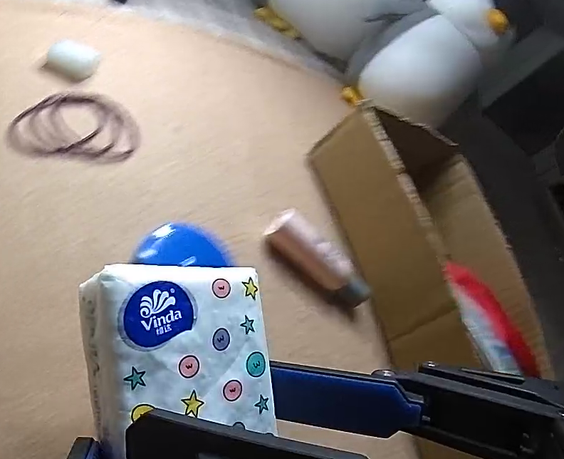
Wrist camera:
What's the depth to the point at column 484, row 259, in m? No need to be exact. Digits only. 0.38
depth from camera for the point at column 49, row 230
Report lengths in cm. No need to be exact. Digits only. 17
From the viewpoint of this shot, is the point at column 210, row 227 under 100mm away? No.
